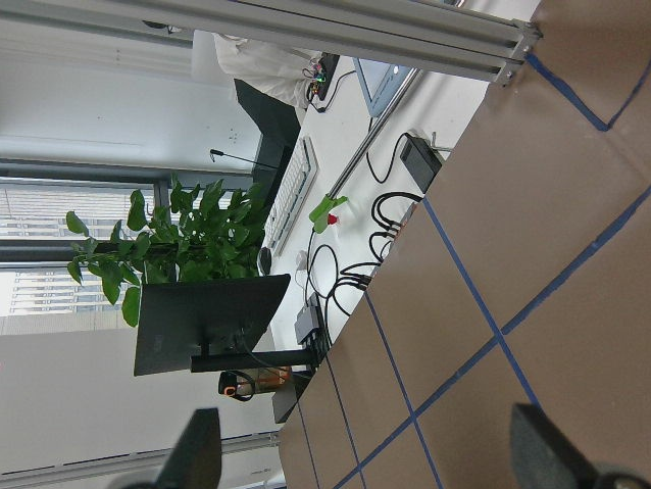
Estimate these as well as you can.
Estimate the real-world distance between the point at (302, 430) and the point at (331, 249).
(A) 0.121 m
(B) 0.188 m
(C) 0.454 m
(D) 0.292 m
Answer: C
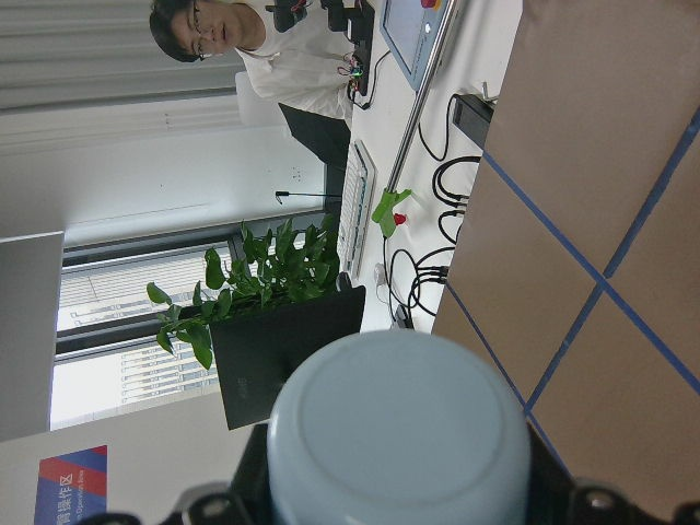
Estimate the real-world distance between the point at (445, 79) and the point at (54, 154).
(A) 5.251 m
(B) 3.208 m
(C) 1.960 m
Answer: B
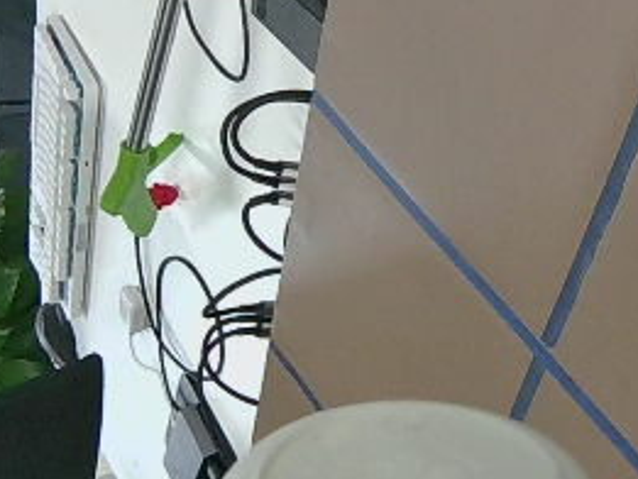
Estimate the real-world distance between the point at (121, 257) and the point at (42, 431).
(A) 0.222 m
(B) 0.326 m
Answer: B
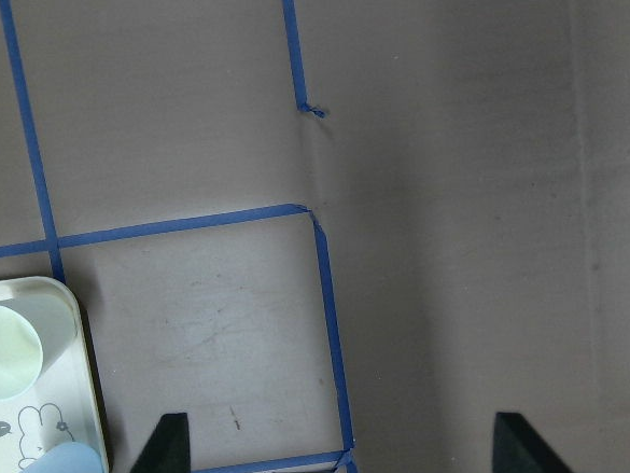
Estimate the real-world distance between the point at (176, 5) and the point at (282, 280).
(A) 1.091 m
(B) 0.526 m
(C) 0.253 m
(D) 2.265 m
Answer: C
